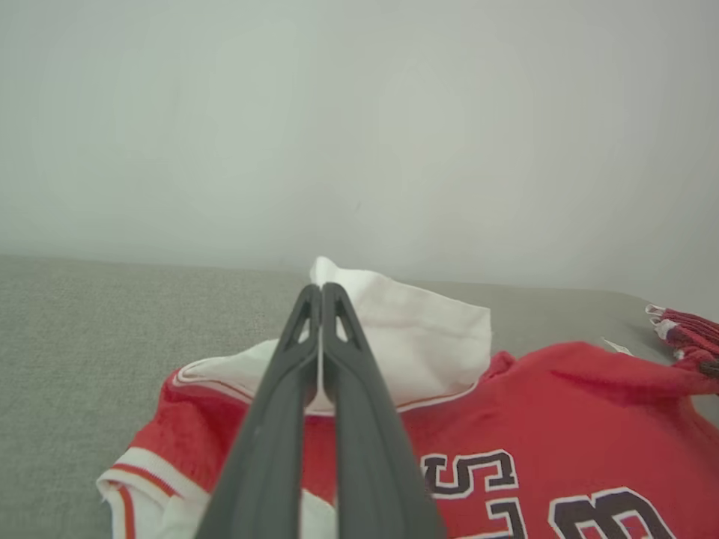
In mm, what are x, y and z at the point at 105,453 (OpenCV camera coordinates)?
(-120, 88, 153)

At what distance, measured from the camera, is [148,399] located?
0.604 ft

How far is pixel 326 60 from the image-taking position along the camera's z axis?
1.359 feet

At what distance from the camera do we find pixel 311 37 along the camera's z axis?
397mm

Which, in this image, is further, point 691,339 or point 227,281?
point 691,339

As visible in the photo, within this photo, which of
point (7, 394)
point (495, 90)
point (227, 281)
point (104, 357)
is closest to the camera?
point (7, 394)

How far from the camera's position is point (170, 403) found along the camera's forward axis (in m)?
0.178

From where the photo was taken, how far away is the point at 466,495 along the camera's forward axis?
7.79 inches

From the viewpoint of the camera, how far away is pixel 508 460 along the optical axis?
0.746 ft

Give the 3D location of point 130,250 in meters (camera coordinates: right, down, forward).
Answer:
(-0.297, -0.026, 0.440)

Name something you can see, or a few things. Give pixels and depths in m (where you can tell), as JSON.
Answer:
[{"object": "pale wall", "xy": [317, 112], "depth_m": 0.440}, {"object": "white sleeve fabric", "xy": [422, 329]}]

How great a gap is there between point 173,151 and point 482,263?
514 mm

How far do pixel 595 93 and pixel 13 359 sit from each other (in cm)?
72.5

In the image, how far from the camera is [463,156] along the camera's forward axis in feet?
1.766

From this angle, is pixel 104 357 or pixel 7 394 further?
pixel 104 357

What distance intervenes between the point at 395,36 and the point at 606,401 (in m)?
0.424

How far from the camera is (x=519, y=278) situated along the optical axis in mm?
707

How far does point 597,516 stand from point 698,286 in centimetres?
98.9
